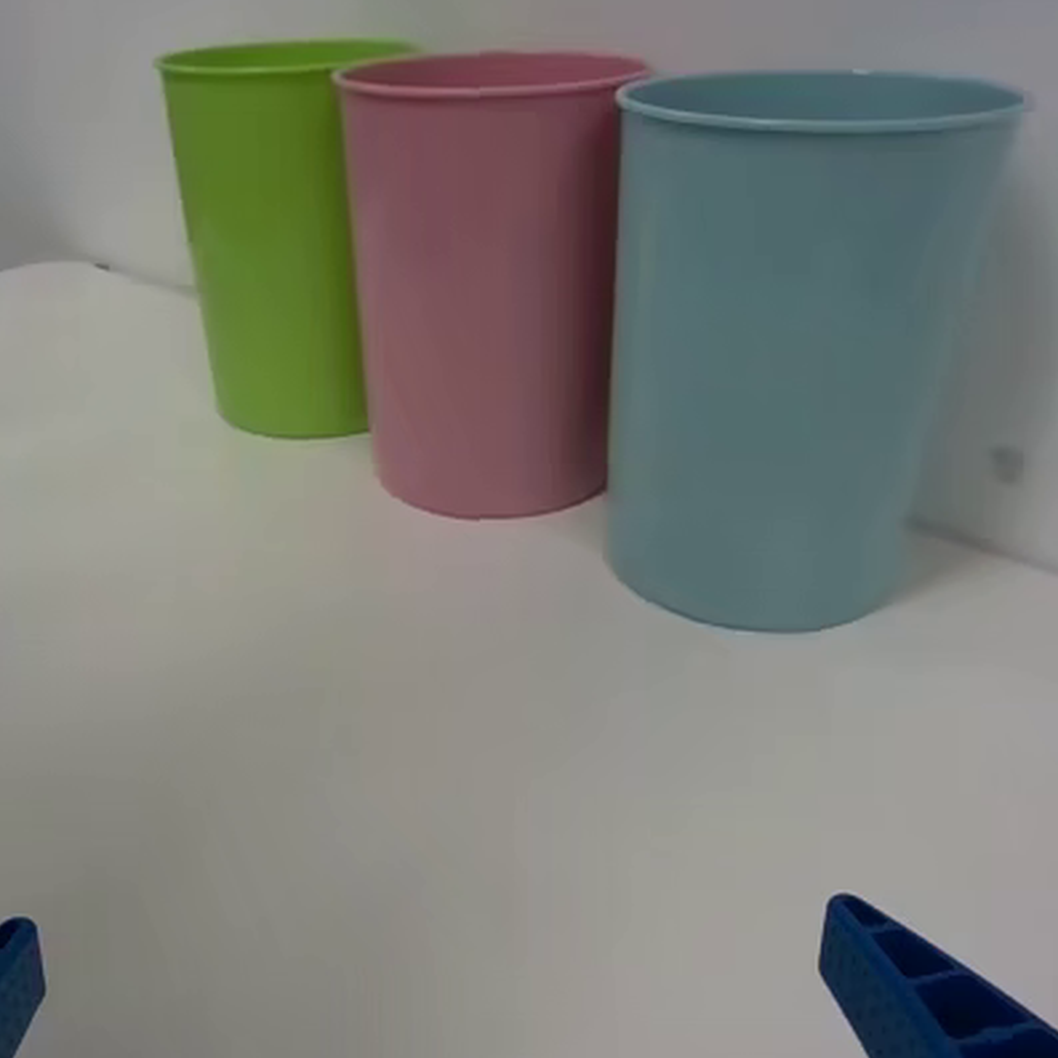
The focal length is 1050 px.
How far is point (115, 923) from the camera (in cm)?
36.1
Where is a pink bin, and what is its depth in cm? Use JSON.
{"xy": [486, 291], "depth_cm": 52.2}
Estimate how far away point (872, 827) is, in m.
0.39
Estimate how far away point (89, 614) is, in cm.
52.6
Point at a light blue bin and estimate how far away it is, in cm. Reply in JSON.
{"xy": [795, 366], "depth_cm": 42.2}
